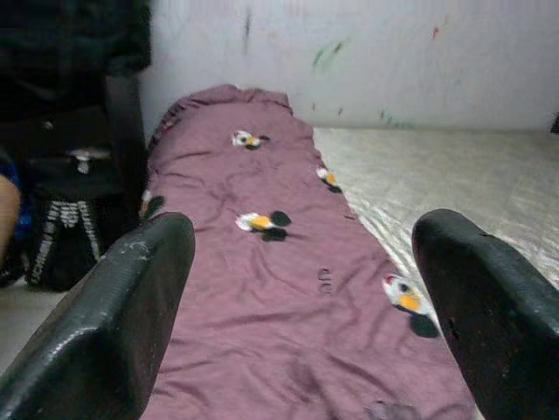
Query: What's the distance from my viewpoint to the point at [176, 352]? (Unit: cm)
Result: 48.2 cm
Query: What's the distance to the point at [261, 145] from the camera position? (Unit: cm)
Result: 113.1 cm
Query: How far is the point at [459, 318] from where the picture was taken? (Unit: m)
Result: 0.080 m
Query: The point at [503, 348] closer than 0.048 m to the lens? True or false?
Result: false
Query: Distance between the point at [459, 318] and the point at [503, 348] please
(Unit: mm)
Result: 15 mm
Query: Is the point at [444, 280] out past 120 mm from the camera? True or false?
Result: false
